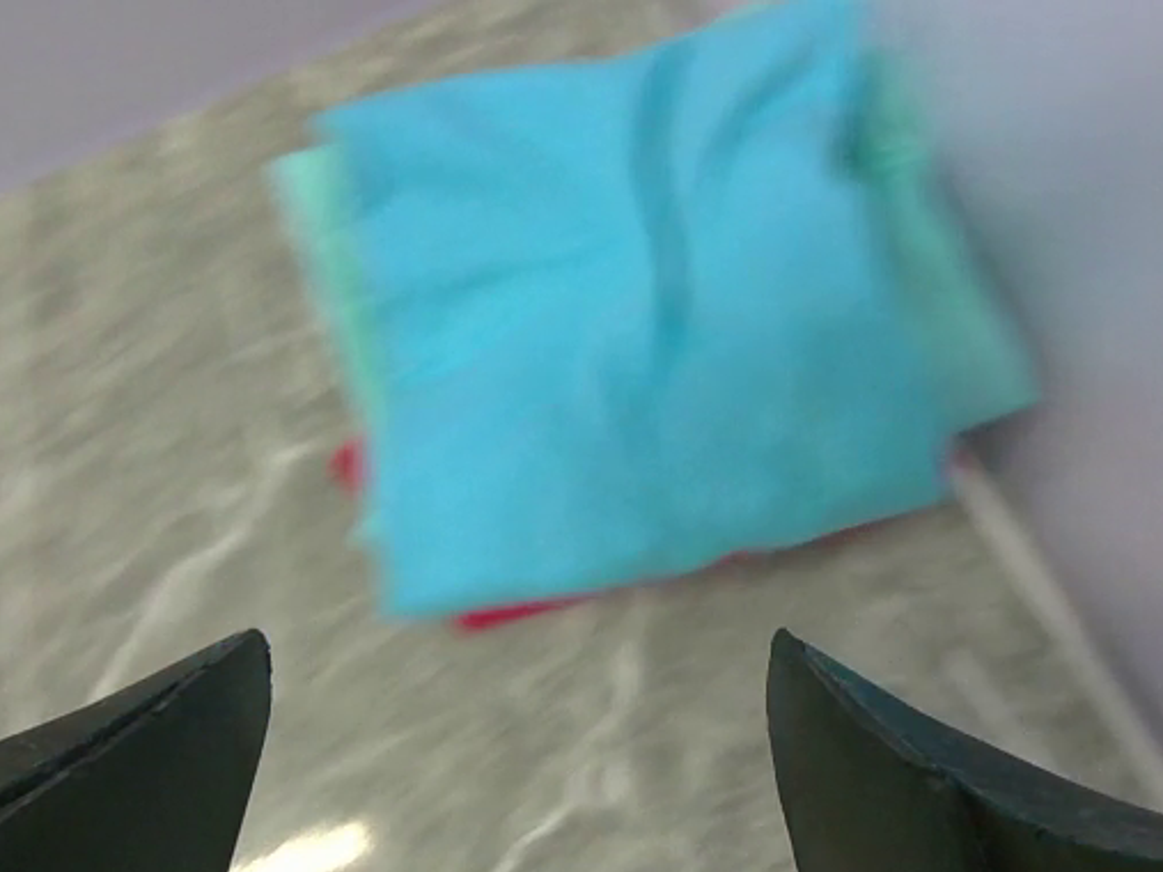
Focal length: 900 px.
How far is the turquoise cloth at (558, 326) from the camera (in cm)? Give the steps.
Real size ~ 22.0 cm
Opposite edges: (348, 381), (948, 227)
Size in the image = sqrt((948 - 348)**2 + (381 - 227)**2) = 619 px
Depth = focal length * real size / size in the image = 900 * 22.0 / 619 = 32.0 cm
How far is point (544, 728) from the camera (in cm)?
35.4
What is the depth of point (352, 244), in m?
0.350
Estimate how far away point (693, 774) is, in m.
0.345
